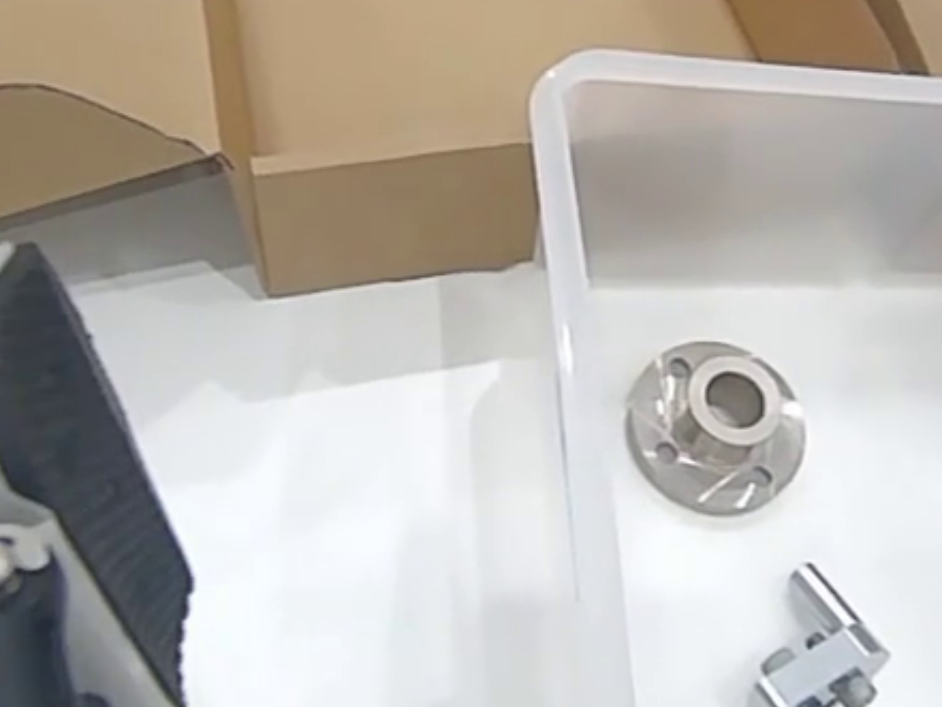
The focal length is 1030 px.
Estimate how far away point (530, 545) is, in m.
0.30
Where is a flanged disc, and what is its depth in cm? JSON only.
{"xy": [716, 426], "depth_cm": 30.8}
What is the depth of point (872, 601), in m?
0.31
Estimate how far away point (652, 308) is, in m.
0.35
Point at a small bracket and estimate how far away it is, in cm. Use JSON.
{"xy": [819, 658], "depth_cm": 27.9}
